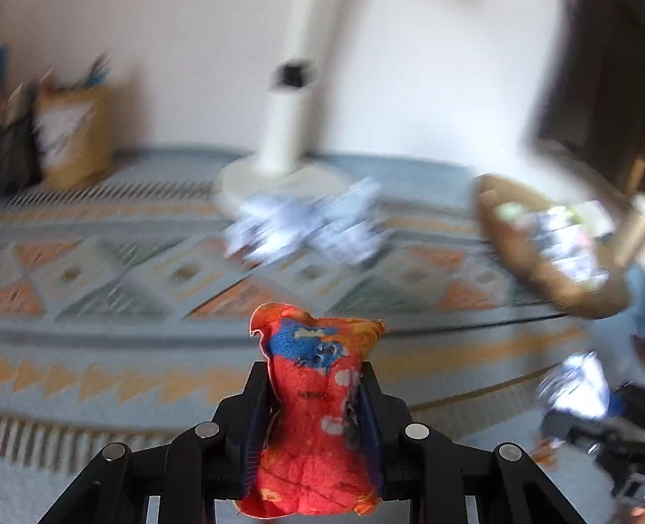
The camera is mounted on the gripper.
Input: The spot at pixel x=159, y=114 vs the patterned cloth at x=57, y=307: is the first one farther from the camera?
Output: yes
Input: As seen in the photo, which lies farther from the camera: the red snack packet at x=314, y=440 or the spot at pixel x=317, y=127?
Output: the spot at pixel x=317, y=127
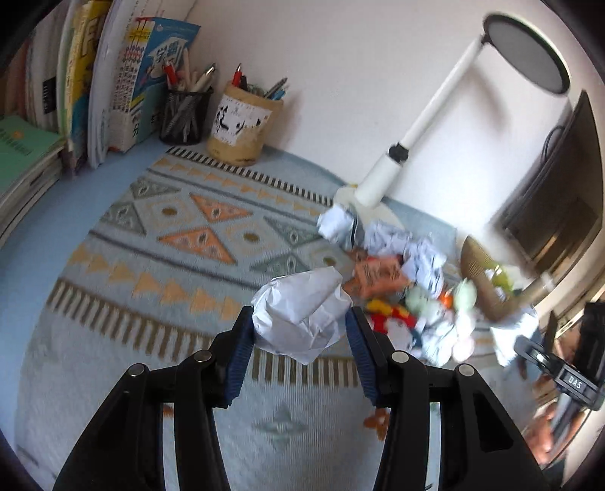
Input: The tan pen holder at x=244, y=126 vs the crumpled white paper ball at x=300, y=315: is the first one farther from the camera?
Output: yes
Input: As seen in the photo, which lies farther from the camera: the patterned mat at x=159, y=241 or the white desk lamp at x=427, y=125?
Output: the white desk lamp
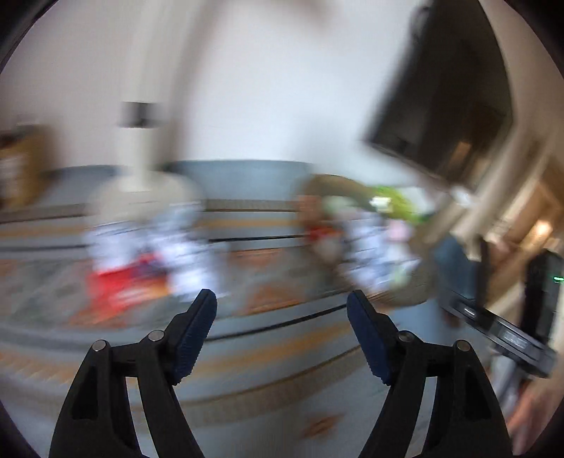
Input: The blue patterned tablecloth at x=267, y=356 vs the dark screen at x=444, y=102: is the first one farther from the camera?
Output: no
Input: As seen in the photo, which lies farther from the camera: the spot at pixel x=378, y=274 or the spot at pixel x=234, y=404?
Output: the spot at pixel x=378, y=274
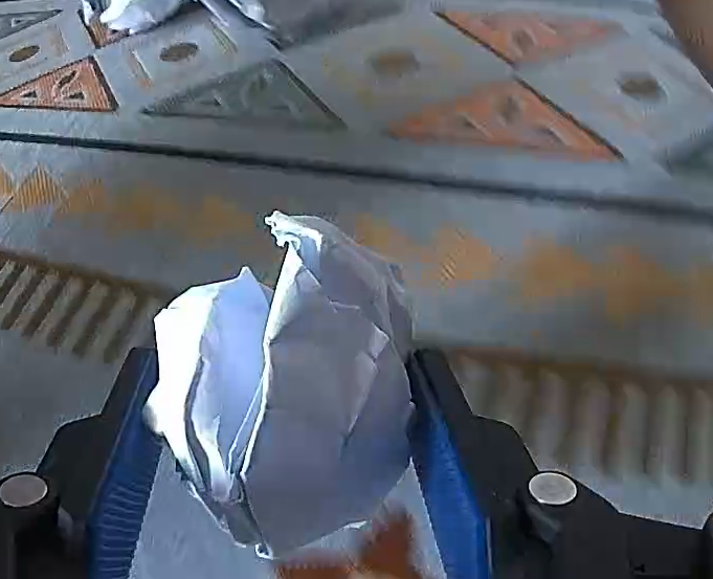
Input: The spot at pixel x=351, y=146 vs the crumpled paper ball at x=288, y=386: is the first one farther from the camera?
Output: yes
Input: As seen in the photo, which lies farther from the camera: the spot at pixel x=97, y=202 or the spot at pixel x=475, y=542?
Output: the spot at pixel x=97, y=202
